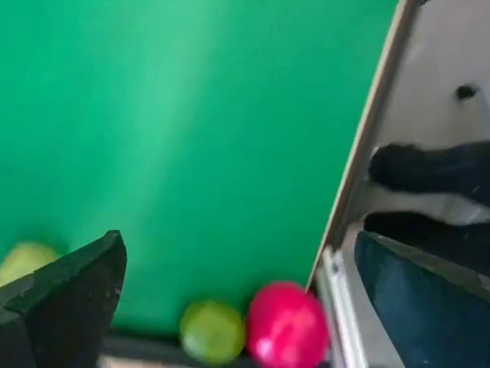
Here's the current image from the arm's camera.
camera view, up or down, to get the fingers pointed at the tomato at pixel (287,326) Down.
How far laterally do the gripper fingers have to travel to be aligned with the tomato at pixel (287,326) in m? 0.05 m to the right.
How much more must the gripper move forward for its fingers to be level with the tomato at pixel (287,326) in m? About 0.11 m.
